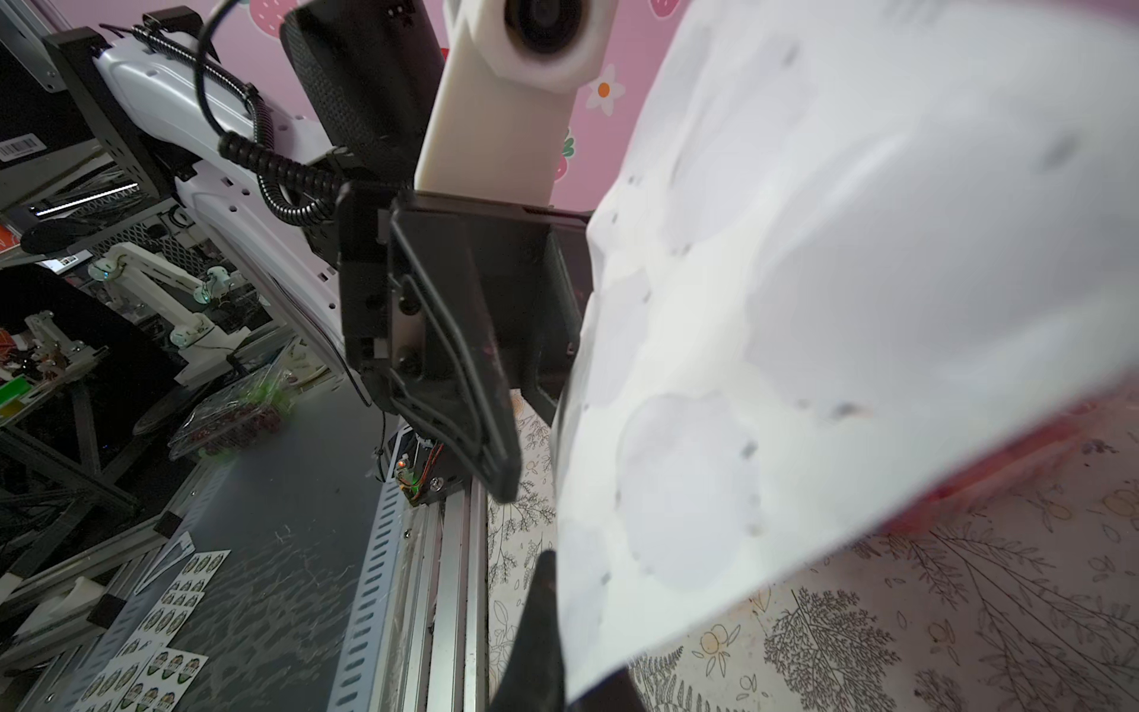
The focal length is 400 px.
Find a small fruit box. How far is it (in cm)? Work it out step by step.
Position in the image: (247, 409)
Opposite edges: (217, 393), (247, 447)
Span in the image = √((247 - 217)² + (447 - 393)²) = 62 px
Actual span ≈ 10.9 cm
Depth = focal length · actual span / span in the image = 400 · 10.9 / 62 = 70.3 cm
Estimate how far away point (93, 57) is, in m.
0.269
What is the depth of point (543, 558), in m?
0.089
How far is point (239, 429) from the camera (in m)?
0.671
